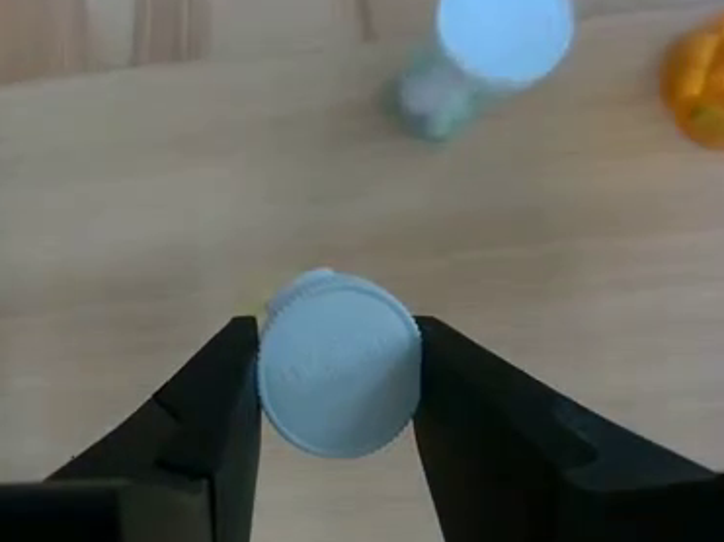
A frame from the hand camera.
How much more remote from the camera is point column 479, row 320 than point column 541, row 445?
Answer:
About 11.8 cm.
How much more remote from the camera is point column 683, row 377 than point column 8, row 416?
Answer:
About 2.6 cm.
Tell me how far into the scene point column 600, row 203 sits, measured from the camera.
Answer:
About 19.1 cm.
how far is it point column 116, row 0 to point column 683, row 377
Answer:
About 22.0 cm.
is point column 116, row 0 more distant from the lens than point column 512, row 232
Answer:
Yes.
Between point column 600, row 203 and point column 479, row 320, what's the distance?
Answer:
About 4.9 cm.
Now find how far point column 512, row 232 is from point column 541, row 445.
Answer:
About 12.5 cm.
